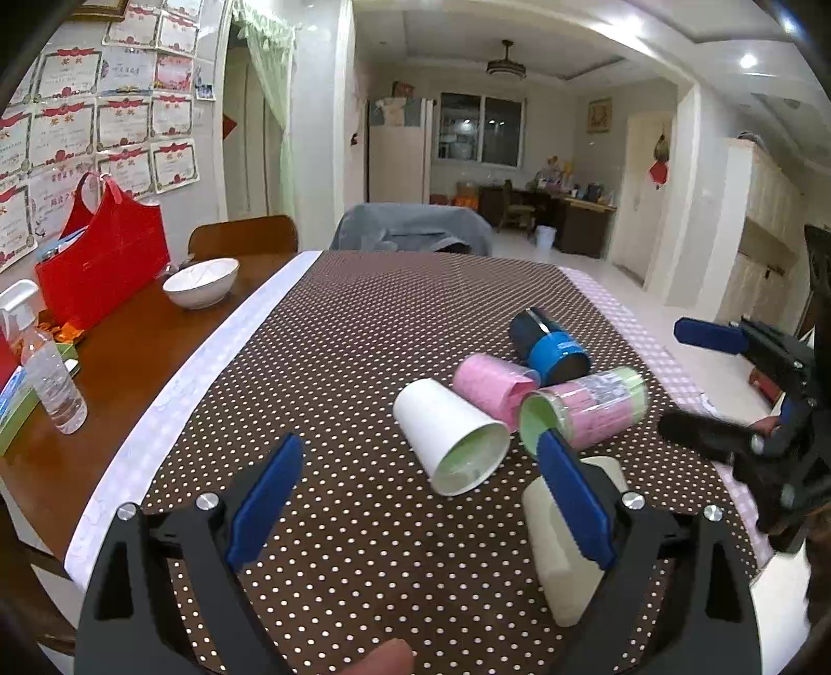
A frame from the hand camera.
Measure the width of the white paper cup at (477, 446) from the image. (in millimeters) 60 mm
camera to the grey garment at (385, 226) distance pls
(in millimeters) 961 mm
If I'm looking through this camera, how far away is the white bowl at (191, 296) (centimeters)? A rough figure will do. 47 cm
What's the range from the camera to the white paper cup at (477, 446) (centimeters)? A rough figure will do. 25 cm
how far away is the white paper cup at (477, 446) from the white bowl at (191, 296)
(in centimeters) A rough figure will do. 54 cm
